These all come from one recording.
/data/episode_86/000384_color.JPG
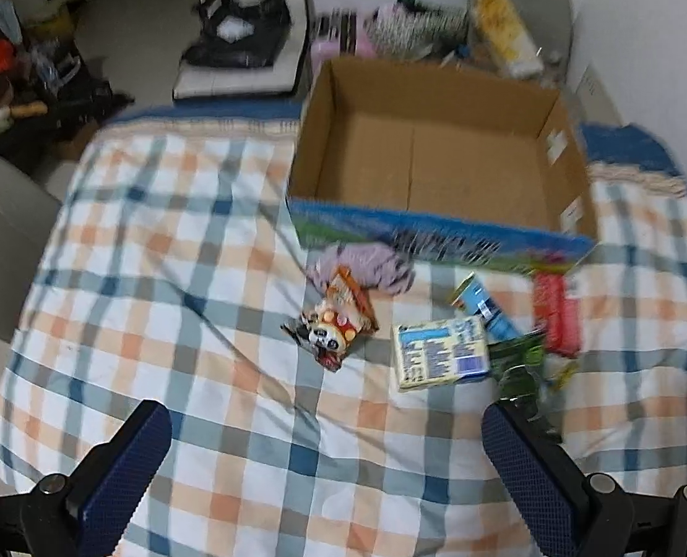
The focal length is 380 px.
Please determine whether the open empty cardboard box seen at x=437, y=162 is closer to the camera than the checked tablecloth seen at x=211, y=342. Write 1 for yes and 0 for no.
0
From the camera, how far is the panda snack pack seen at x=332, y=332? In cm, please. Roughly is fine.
Roughly 36 cm from the viewpoint.
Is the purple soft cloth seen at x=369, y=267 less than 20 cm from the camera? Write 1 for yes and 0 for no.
0
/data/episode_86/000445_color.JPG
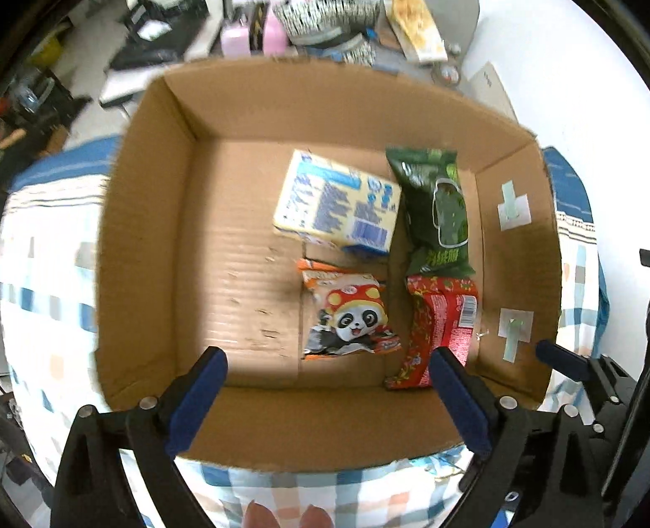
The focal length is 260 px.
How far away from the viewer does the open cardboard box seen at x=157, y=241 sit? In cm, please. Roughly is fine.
Looks like 17 cm.
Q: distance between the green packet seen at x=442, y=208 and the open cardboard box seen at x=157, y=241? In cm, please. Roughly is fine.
Around 23 cm, point to point.
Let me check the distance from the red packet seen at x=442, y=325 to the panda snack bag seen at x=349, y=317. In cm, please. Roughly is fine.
My estimate is 8 cm.
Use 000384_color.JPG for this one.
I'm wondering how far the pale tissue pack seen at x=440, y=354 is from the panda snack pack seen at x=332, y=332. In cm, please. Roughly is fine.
Looks like 11 cm.
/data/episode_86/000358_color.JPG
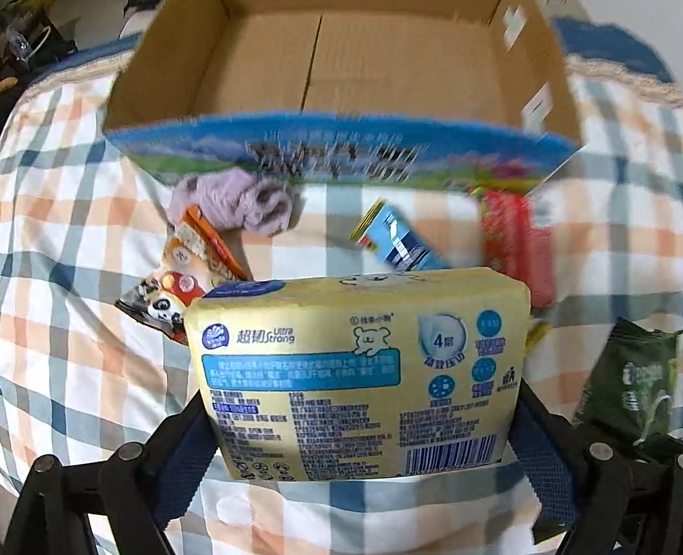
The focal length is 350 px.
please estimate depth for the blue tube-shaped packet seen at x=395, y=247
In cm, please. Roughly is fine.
It's roughly 26 cm from the lens.
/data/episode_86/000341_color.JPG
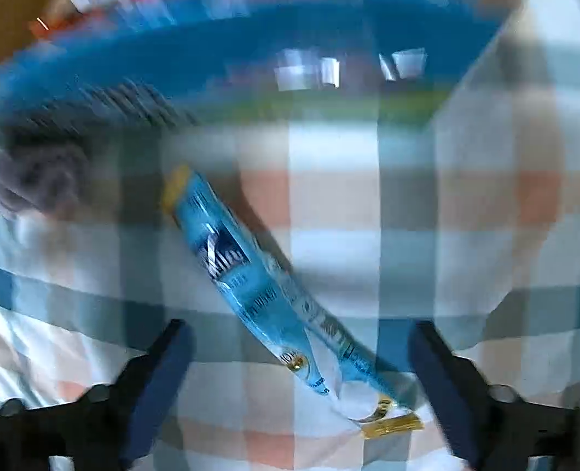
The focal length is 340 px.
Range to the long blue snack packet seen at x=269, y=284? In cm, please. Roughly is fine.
It's about 14 cm away.
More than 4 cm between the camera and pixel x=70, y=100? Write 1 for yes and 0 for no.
1
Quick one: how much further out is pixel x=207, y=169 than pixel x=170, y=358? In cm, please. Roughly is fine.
About 6 cm further away.
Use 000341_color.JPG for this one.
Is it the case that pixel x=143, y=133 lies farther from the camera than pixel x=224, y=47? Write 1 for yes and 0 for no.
1
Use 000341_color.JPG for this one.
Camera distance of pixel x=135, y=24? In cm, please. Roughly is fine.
That's 7 cm.
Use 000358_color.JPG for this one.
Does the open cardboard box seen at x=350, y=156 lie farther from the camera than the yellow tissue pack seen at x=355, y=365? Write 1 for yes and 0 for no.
1
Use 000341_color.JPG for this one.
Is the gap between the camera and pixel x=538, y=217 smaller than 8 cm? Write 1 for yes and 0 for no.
0
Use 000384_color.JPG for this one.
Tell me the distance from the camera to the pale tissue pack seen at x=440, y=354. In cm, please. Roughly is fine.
Roughly 35 cm.
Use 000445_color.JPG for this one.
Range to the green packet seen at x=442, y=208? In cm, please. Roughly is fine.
The green packet seen at x=442, y=208 sits about 19 cm away.
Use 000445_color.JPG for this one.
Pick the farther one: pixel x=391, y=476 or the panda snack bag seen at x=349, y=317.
Pixel x=391, y=476 sits farther back.
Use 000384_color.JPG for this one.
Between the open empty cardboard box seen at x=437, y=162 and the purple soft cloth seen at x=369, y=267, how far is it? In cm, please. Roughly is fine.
Somewhere around 21 cm.
